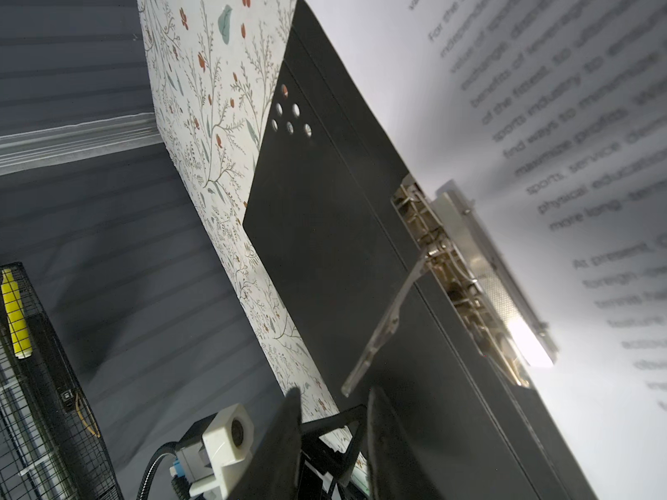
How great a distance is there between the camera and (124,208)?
0.603 meters

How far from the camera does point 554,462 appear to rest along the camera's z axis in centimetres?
12.3

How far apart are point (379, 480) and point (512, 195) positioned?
0.090 m

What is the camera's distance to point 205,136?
1.172ft

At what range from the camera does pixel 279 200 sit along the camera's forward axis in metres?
0.249

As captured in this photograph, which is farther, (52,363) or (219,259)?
(219,259)

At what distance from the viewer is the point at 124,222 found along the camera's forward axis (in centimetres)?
59.7

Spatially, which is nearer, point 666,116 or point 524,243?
point 666,116

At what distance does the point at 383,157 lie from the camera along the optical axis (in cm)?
13.4

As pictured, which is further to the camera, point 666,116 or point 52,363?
point 52,363

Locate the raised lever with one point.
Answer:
[387,319]

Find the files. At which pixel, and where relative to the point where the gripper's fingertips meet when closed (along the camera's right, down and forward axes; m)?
(598, 129), offset (0.070, -0.078, -0.023)

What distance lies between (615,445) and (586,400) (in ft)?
0.054

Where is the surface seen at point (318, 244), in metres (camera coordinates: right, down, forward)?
(-0.012, -0.004, 0.222)

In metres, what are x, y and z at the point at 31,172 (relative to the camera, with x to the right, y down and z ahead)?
(-0.588, -0.143, 0.549)

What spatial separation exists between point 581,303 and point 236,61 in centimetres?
25.7

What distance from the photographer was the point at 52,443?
1.512 ft

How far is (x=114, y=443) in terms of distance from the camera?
0.521 metres
